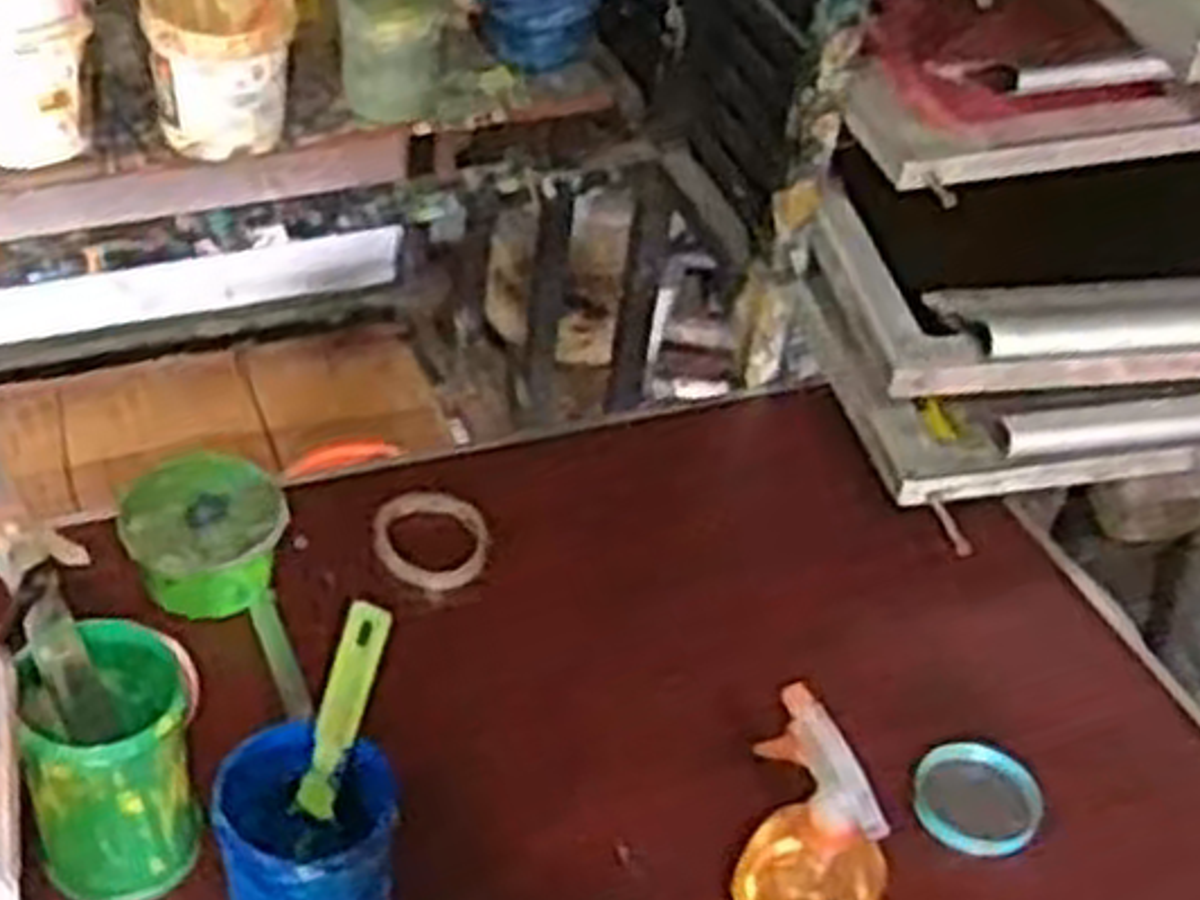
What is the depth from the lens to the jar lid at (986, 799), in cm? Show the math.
Opposite edges: (911, 801), (1045, 801)
Actual size across the view ≈ 8.7 cm
Apparent size = 1045 - 911 = 134 px
Focal length ≈ 1660 px
Depth = focal length × actual size / apparent size = 1660 × 8.7 / 134 = 107.8 cm
